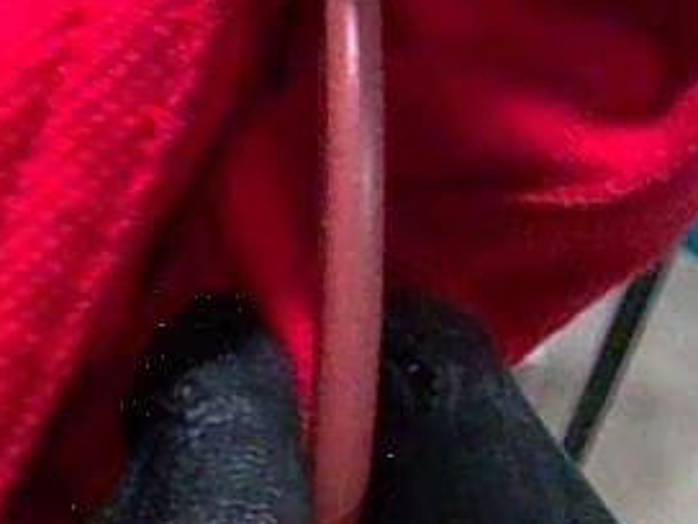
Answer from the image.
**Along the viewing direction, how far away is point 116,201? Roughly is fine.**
7 cm.

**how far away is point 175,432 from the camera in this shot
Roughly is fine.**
7 cm.

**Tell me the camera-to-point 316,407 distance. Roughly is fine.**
7 cm.

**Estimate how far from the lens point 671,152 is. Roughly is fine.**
9 cm.

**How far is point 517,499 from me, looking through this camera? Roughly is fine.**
7 cm.

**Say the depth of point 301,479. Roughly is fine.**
7 cm.

